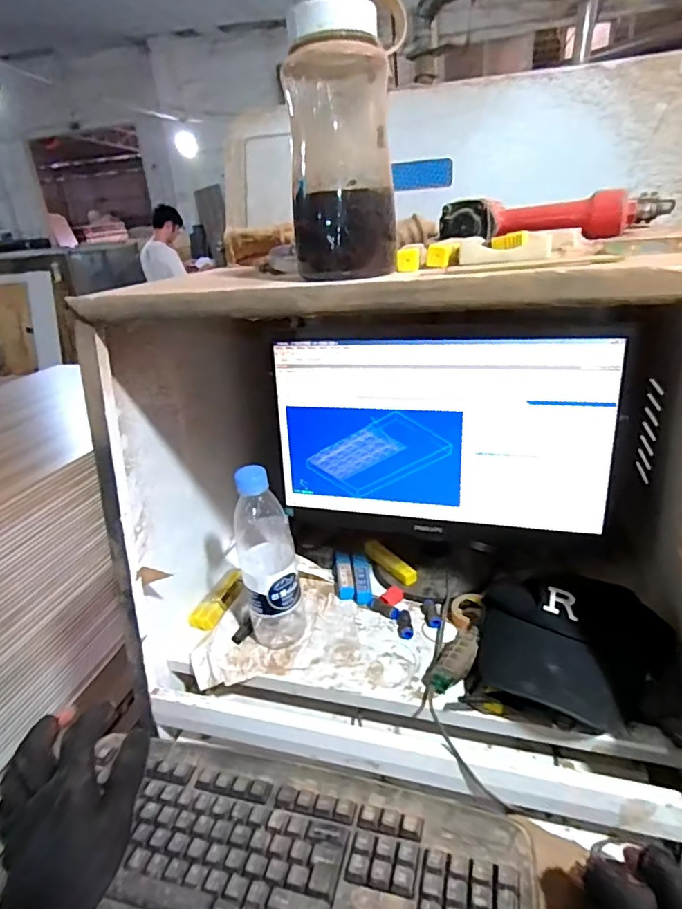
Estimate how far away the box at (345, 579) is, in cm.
73.4
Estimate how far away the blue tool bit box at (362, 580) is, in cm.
72.4
